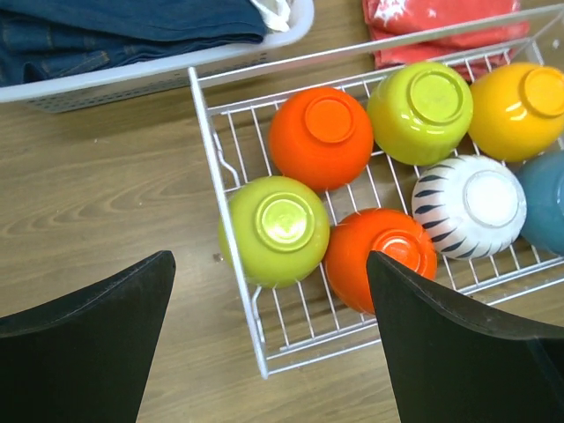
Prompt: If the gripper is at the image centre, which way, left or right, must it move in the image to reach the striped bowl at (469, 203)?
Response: right

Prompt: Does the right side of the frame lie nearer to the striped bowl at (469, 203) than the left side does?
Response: yes

